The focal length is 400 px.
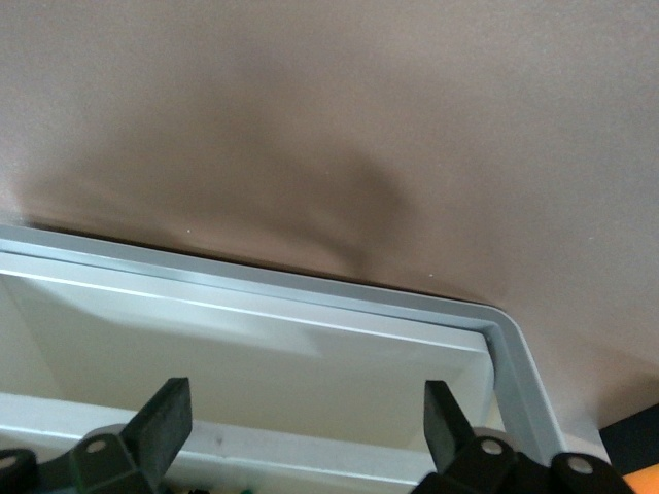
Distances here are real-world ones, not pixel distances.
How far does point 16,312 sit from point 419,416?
0.229 metres

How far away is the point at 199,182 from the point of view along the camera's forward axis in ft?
0.595

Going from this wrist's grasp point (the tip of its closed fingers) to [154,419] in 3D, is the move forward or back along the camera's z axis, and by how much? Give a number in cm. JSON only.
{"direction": "back", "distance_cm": 4.3}

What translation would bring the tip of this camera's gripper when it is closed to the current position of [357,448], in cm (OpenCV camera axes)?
(2.0, 1.4, -1.1)

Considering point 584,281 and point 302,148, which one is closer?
point 302,148

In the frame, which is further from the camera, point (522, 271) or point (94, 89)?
point (522, 271)

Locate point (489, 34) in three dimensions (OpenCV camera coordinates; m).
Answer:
(0.053, -0.073, 0.133)

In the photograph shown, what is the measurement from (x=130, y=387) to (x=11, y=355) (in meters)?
0.065

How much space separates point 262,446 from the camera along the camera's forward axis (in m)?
0.148

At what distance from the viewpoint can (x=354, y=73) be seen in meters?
0.145

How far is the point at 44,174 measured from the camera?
18.5 cm

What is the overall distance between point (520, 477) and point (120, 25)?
188 mm

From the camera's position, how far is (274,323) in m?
0.197

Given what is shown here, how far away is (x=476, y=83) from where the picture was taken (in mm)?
144

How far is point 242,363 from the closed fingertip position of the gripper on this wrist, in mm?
70

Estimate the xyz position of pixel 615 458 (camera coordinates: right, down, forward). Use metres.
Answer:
(0.198, 0.145, 0.278)

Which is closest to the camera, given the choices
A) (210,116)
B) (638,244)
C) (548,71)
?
(548,71)

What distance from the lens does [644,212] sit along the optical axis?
17.1cm

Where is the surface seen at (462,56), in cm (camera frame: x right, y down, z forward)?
(4.5, -6.8, 13.8)

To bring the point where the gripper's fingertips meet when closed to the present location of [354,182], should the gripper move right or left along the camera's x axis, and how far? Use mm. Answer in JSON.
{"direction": "right", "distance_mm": 20}

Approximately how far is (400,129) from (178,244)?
12.6cm

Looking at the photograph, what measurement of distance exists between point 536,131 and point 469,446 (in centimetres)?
11.7

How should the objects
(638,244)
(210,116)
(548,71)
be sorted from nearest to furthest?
(548,71) → (210,116) → (638,244)

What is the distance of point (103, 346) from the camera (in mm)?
221

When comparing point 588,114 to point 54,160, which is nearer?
point 588,114

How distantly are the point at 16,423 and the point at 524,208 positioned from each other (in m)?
0.218

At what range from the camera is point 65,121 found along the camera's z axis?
16.7 centimetres
